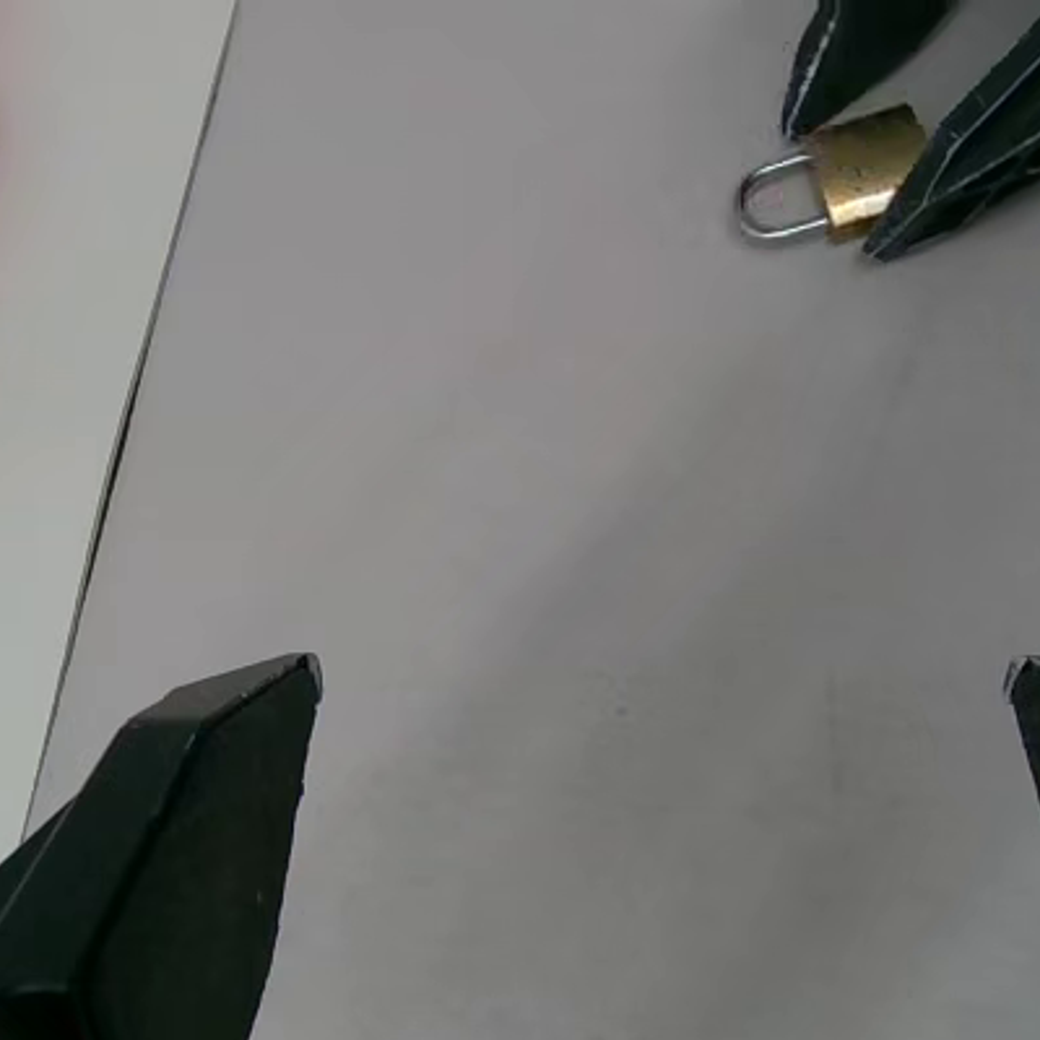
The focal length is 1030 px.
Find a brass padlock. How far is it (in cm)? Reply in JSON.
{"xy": [861, 157], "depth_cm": 19.9}
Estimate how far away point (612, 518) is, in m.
0.198
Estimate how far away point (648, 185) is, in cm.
21.1
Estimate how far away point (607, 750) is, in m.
0.187
